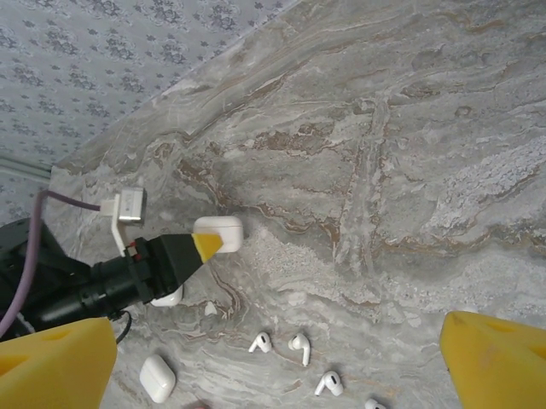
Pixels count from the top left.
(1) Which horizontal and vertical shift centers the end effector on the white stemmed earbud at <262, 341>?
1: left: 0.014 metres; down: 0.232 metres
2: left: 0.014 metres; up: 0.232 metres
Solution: 1: left: 0.014 metres; down: 0.232 metres
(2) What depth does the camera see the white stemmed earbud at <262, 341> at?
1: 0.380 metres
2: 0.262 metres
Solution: 1: 0.380 metres
